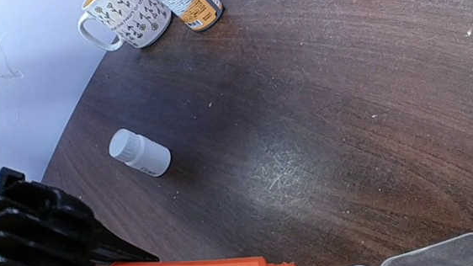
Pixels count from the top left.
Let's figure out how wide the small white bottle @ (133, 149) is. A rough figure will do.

about 3 centimeters

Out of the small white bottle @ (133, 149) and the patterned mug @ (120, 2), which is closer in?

the small white bottle

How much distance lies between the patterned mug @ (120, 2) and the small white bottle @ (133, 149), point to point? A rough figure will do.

about 23 centimeters

